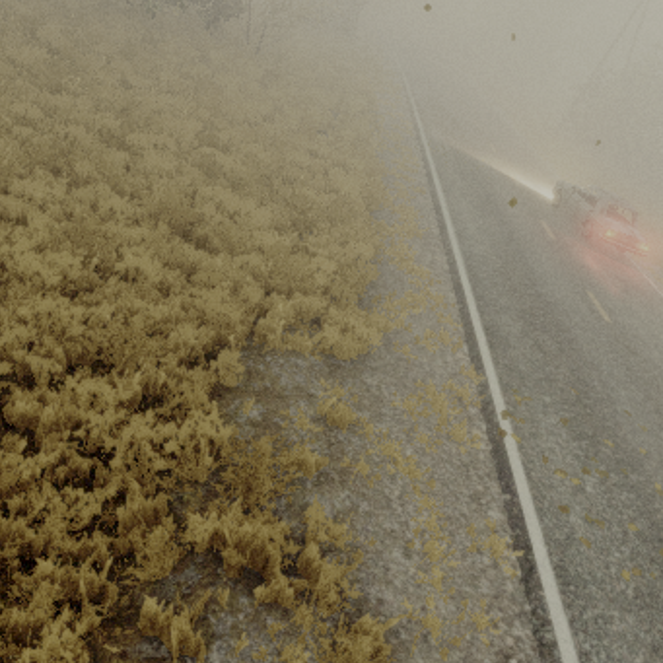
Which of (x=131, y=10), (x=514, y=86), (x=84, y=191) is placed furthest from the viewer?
(x=514, y=86)

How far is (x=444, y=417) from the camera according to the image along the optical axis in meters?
8.43

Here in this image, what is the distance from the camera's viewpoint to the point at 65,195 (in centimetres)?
961

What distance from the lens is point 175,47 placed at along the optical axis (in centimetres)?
1891

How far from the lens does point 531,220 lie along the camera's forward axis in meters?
18.9

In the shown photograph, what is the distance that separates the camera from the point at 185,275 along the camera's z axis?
892 cm

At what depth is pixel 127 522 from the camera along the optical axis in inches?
212

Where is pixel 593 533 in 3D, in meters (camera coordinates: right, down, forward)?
(3.15, 2.40, 7.44)

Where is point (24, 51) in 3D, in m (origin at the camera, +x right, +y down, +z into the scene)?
(-6.45, -5.93, 13.10)

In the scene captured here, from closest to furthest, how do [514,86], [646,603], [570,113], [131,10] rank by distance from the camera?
[646,603] < [131,10] < [570,113] < [514,86]

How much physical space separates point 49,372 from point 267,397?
2420 mm

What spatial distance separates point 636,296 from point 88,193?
45.8 ft

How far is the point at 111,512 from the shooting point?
5.52 m

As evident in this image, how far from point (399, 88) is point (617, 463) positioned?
28.0m

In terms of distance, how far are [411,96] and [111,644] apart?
30.9 m

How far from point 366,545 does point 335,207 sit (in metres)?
7.61

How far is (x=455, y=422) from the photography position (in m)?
8.64

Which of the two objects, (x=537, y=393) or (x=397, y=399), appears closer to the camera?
(x=397, y=399)

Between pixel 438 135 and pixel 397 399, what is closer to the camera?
pixel 397 399

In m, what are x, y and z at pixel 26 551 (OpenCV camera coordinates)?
(-2.40, 1.72, 5.01)

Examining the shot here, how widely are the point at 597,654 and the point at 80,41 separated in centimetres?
1706

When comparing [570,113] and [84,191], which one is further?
[570,113]
